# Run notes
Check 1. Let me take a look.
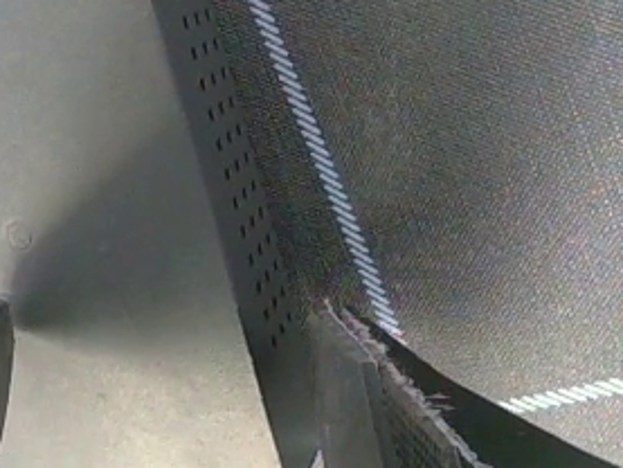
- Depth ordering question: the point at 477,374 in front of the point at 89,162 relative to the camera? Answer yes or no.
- No.
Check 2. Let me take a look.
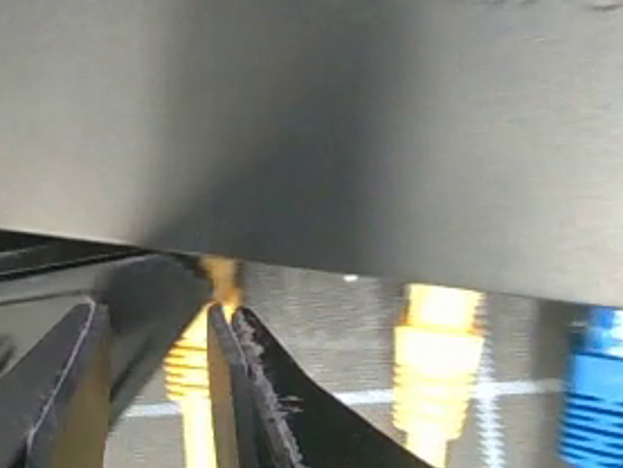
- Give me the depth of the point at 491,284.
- 0.142 m.
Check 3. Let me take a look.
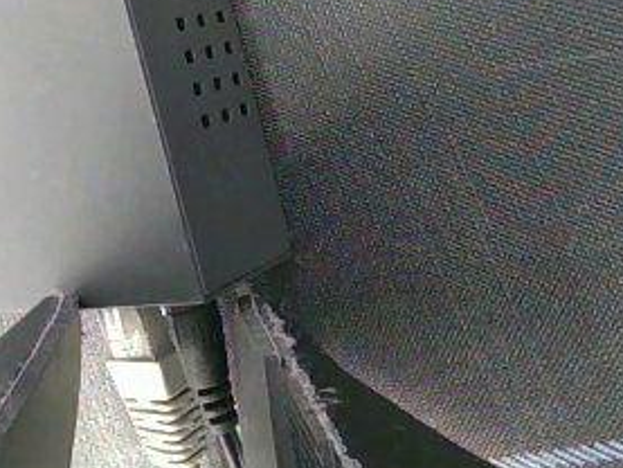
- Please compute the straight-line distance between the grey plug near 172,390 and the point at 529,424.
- 0.057 m.
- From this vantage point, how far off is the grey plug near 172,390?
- 0.149 m.
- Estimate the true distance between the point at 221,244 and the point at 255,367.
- 0.019 m.
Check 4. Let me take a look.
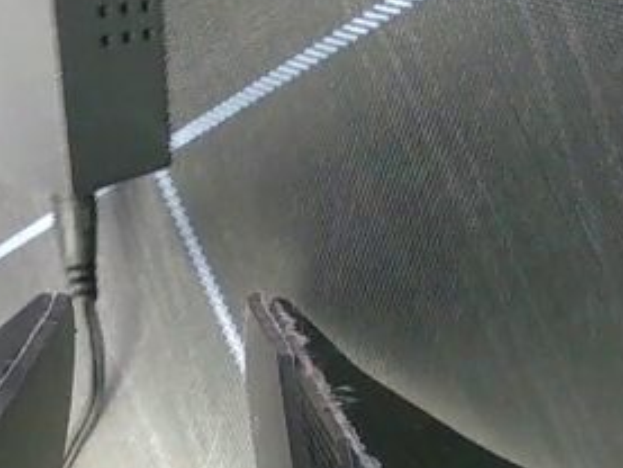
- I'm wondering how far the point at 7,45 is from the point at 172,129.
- 0.034 m.
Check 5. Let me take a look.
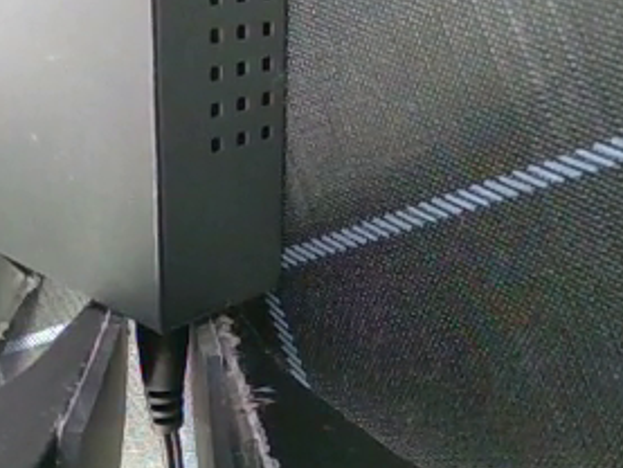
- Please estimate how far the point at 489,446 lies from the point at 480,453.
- 0.002 m.
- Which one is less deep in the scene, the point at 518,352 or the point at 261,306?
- The point at 518,352.
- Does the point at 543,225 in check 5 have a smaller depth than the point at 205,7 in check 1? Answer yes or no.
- Yes.
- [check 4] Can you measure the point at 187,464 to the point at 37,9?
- 0.099 m.
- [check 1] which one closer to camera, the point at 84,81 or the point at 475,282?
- The point at 84,81.
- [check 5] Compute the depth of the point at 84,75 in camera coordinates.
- 0.119 m.
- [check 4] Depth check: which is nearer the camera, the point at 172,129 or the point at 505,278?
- The point at 505,278.
